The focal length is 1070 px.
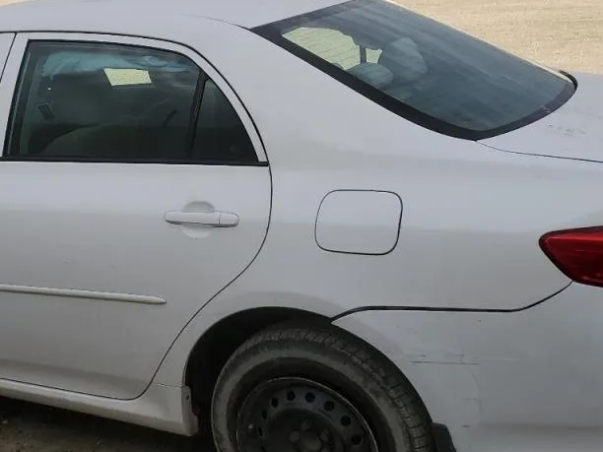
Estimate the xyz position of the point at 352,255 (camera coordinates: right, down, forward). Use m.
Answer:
(0.14, 0.08, 3.01)

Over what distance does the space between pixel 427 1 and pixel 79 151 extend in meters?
20.2

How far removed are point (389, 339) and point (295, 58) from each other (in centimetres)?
92

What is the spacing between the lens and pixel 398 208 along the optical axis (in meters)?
2.98

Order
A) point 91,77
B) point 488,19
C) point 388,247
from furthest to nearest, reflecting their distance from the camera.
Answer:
point 488,19 → point 91,77 → point 388,247

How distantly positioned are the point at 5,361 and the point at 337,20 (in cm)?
168

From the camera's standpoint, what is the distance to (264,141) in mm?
3208

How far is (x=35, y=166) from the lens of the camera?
140 inches

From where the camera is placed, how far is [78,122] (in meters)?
3.57

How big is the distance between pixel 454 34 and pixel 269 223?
1384mm

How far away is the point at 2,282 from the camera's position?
3572 mm

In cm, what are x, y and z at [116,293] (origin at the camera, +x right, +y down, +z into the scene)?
(-59, 22, 338)

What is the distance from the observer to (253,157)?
322 centimetres

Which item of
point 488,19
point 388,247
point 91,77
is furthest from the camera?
point 488,19

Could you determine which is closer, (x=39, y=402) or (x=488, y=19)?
(x=39, y=402)

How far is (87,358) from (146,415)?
0.90ft

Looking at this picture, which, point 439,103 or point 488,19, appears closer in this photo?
point 439,103

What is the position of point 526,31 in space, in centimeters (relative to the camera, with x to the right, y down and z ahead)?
(319, -279, 1600)

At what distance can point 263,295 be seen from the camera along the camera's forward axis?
314cm

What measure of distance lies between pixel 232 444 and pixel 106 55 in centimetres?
135

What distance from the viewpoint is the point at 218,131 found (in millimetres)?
3306

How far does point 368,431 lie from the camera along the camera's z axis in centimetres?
318
